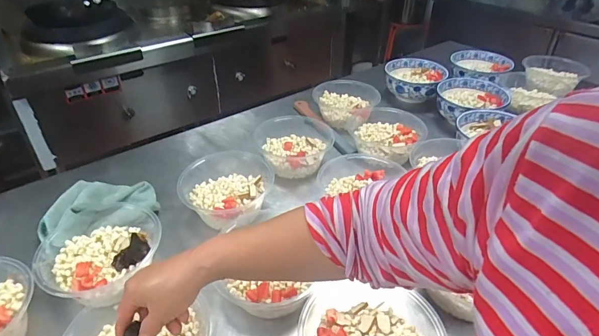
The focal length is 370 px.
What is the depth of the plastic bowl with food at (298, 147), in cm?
83.3
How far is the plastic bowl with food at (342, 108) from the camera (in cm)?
99.0
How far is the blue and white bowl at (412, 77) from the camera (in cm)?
108.1
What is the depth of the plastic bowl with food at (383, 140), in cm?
85.8
